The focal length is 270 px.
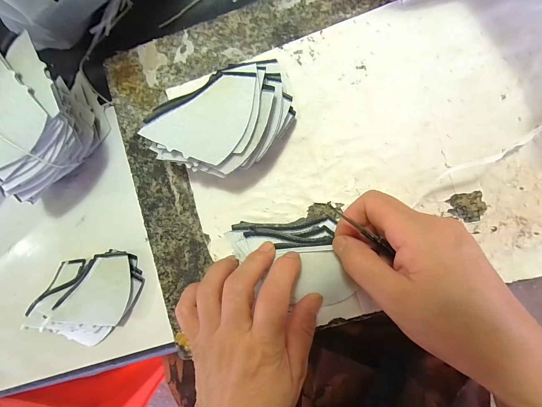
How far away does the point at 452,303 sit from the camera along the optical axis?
0.473ft

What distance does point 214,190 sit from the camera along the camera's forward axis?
0.25m

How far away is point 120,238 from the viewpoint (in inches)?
12.89

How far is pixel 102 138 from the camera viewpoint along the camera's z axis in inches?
11.61

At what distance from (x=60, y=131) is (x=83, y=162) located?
0.232ft

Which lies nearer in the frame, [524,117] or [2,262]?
[524,117]

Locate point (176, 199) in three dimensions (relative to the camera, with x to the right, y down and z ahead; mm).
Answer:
(-89, -3, 256)

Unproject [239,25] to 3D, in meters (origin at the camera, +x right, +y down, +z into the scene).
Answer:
(-0.029, -0.164, 0.249)

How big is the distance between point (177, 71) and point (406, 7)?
0.691ft

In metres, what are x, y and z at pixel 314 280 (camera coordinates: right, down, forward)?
(0.037, 0.066, 0.230)

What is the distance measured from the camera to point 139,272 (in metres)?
0.29

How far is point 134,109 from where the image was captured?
0.26m

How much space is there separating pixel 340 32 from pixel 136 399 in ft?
2.69

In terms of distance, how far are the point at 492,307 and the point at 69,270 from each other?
363mm

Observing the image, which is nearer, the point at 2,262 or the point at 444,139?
the point at 444,139

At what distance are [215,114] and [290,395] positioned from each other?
210mm

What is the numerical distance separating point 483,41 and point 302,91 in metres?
0.15

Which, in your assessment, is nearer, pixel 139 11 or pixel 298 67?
pixel 298 67

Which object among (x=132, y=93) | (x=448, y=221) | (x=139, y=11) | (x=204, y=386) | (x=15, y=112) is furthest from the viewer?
(x=139, y=11)

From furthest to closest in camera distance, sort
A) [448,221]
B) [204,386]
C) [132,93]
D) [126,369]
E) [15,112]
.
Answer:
[126,369] > [132,93] > [15,112] > [204,386] > [448,221]

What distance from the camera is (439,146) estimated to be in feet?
0.75

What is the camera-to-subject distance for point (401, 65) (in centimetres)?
23.4

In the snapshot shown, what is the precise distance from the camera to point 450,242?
0.510 feet
